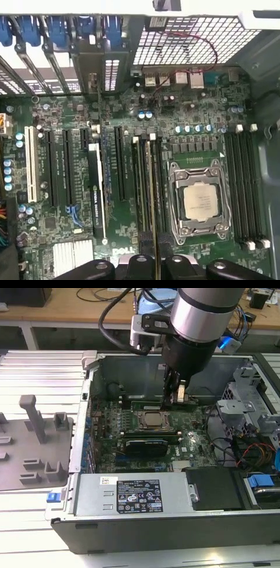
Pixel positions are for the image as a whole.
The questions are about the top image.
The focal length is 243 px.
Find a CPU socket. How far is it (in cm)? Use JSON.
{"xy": [200, 202], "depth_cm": 30.1}
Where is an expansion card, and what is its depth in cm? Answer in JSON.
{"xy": [94, 184], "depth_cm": 22.4}
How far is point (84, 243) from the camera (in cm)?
27.7
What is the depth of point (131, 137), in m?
0.302
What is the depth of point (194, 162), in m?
0.310
